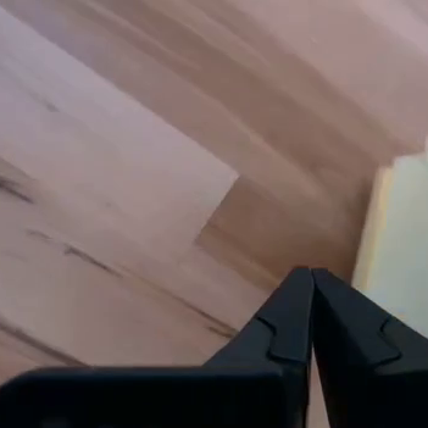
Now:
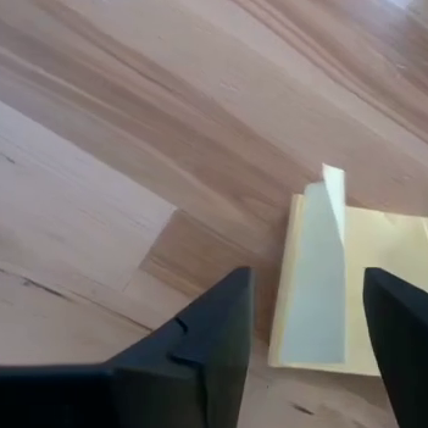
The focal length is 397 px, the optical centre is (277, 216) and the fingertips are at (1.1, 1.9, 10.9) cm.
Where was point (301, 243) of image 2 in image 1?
[384, 224]
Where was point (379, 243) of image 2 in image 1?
out of view
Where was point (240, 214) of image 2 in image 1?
[312, 185]
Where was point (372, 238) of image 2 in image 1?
out of view
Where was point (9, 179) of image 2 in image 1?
[51, 131]
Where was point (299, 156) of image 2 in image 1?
[388, 121]
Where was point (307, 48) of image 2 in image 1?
out of view
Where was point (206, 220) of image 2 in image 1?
[272, 190]
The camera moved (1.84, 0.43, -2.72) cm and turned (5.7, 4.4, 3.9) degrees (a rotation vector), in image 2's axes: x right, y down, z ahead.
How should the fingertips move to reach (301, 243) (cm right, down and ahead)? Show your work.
Same point in image 1: (384, 224)
Lens distortion: small
Without the rotation = (384, 224) rotated by (-5.7, -4.4, -3.9) degrees = (354, 257)
Shift in x = 354 - 301 = 53 px
Pixels from centre = 354 - 277 = 77 px
Depth = (focal length · move right - pixels from centre · move ahead) / shift = (397 · 1.84 - 77 · (-2.72)) / 53 = (730.48 - (-209.44)) / 53 = 939.92 / 53 = 17.7 cm
Right of the camera = (x - centre x) · depth / focal length = (301 - 277) · 17.7 / 397 = 1.1 cm
Down from the camera = (y - centre y) · depth / focal length = (243 - 216) · 17.7 / 397 = 1.2 cm
From the fingertips = (right, down, depth) - fingertips = (1.1, 1.2, 17.7) - (1.1, 1.9, 10.9) = (0.0, -0.7, 6.8) cm
Is that point where the fingertips would close? no
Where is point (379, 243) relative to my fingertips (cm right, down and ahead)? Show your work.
Same point in image 1: out of view, so can't triangulate
Depth ≈ 18.5 cm
Right of the camera = (x - centre x) · depth / focal length = (379 - 277) · 18.5 / 397 = 4.8 cm
Down from the camera = (y - centre y) · depth / focal length = (243 - 216) · 18.5 / 397 = 1.3 cm
From the fingertips = (right, down, depth) - fingertips = (4.8, 1.3, 18.5) - (1.1, 1.9, 10.9) = (3.7, -0.6, 7.6) cm
Is that point where the fingertips would close? no
